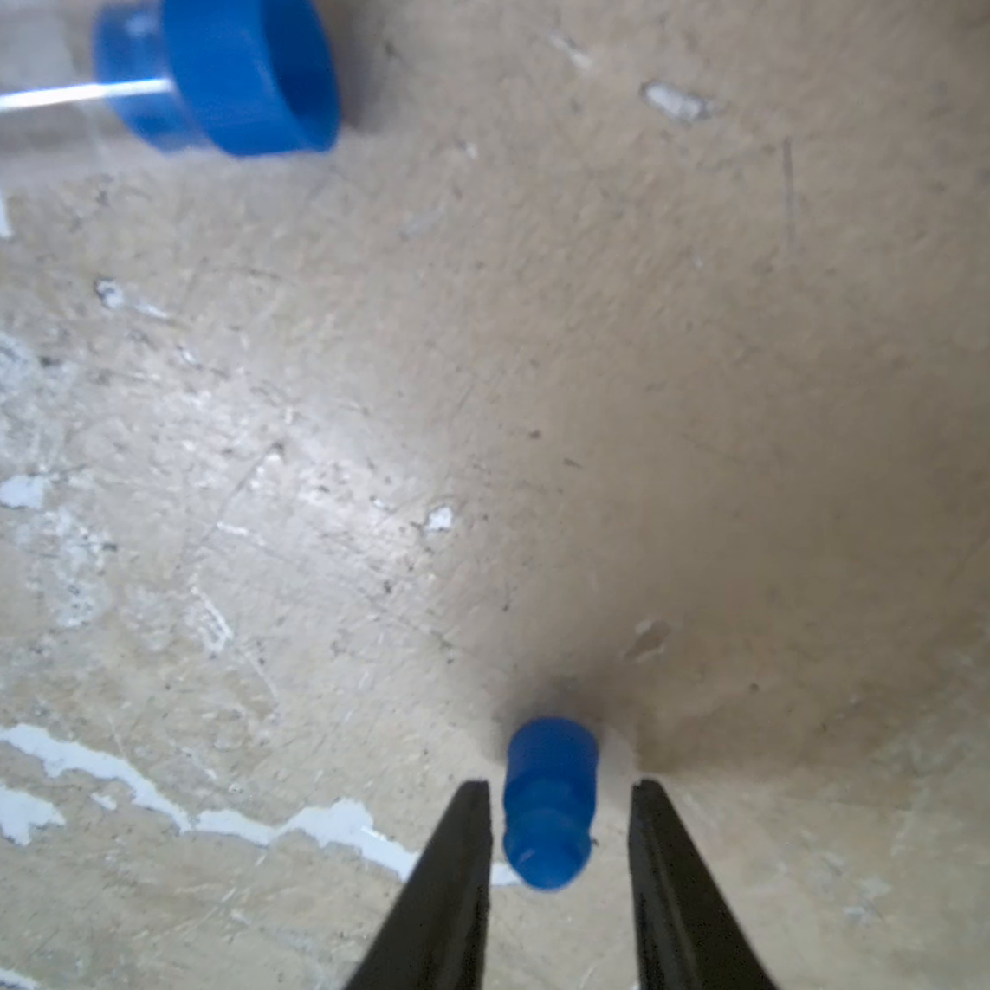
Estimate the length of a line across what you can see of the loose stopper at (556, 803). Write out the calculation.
Actual size ≈ 1.5 cm
Opposite edges: (503, 801), (595, 806)
Size in the image = sqrt((595 - 503)^2 + (806 - 801)^2) = 92 px
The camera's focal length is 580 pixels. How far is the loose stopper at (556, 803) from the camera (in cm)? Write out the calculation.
Distance = focal length * actual size / size in the image = 580 * 1.5 / 92 = 9.5 cm
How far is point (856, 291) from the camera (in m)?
0.075
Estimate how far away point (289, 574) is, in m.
0.093
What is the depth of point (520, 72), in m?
0.068
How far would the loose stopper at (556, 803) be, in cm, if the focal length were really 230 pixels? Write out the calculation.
Distance = focal length * actual size / size in the image = 230 * 1.5 / 92 = 3.8 cm
